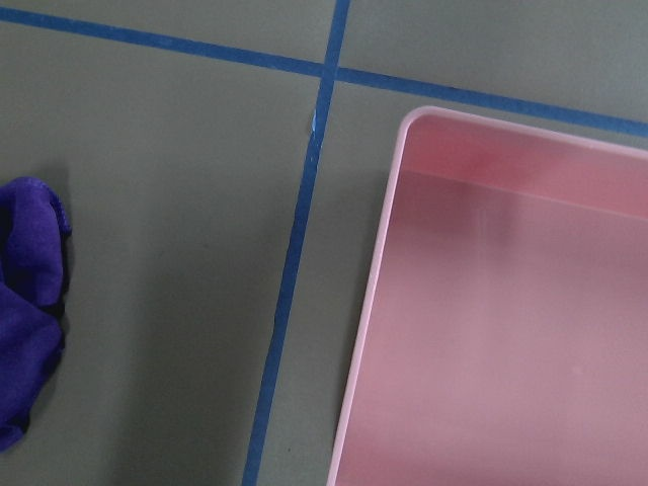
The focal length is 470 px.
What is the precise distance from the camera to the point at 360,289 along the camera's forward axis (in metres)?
0.327

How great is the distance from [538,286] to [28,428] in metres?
0.369

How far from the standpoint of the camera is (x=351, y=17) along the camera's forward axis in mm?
335

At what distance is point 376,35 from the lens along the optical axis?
13.15 inches

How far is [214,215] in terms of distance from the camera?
1.087 ft

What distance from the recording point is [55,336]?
0.321 meters

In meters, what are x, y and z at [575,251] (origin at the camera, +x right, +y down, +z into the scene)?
(0.171, 0.007, 0.319)

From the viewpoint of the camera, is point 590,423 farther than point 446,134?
Yes

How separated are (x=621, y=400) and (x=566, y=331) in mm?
59

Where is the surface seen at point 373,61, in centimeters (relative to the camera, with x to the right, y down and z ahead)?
(3.4, -12.8, 33.3)

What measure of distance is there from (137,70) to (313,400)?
0.266m

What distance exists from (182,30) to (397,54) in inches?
6.10

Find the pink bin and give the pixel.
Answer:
(376,304)

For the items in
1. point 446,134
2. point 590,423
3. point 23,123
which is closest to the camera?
point 446,134

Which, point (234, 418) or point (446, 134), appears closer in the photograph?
point (446, 134)

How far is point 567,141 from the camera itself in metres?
0.225

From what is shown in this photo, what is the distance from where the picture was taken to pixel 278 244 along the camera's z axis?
1.082 ft

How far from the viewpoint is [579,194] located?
0.316 m
